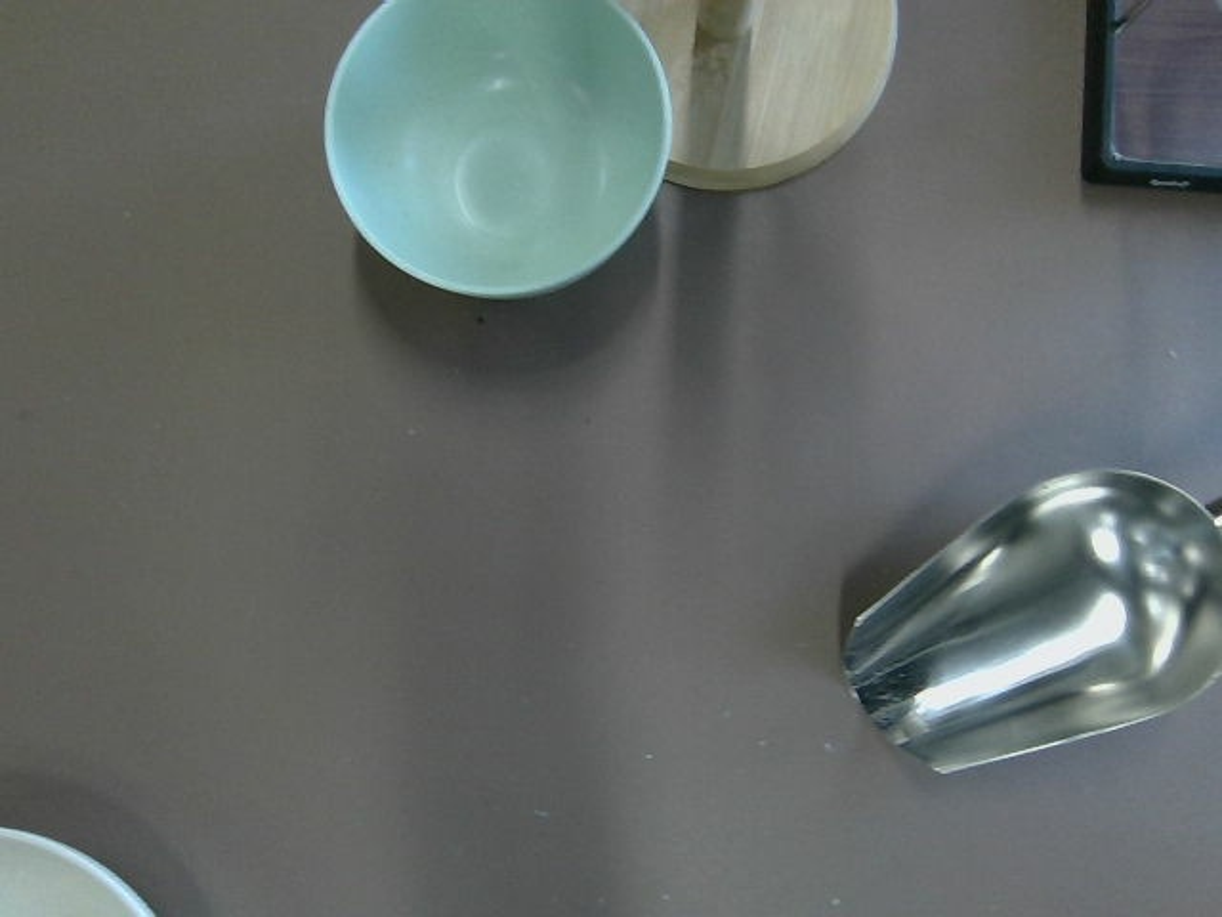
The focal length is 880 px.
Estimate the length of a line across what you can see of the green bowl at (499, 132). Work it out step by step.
True size ~ 13.2 cm
Edges: (327, 149), (669, 149)
Apparent size = 669 - 327 = 342 px
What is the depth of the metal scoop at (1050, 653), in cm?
34.8
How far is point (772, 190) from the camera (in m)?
0.39
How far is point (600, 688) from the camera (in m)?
0.38
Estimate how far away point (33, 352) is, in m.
0.40
